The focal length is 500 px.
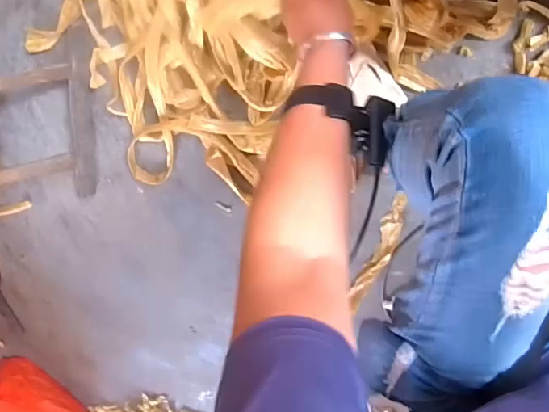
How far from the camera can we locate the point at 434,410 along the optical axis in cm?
35.2

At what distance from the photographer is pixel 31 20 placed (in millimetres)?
758

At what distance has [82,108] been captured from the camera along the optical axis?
80.4cm

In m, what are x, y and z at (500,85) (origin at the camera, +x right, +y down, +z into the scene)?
(0.134, -0.070, 0.267)

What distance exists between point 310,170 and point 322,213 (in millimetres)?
34

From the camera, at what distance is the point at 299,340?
27.0 centimetres

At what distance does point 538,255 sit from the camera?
264 mm

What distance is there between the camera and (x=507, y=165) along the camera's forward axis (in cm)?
25.1

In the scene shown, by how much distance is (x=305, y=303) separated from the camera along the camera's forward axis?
329 millimetres

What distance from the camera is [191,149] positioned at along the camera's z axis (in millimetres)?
823

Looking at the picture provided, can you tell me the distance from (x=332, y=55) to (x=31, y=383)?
4.224ft

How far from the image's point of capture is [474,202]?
0.896 feet

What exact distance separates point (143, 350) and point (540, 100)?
3.561ft

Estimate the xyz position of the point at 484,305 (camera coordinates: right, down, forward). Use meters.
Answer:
(0.136, 0.067, 0.300)

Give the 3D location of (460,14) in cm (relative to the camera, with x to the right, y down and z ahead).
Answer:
(24.8, -25.3, 59.3)

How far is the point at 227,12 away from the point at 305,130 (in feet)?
0.95
